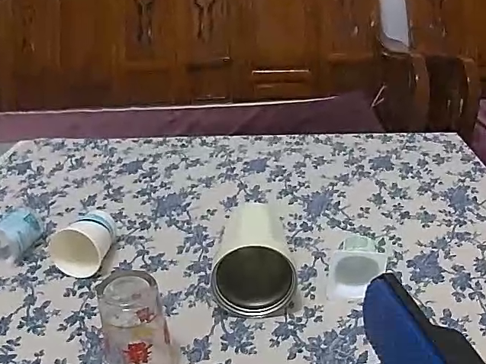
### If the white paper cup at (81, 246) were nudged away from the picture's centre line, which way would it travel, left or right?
Left

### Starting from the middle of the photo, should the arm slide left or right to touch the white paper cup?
Left

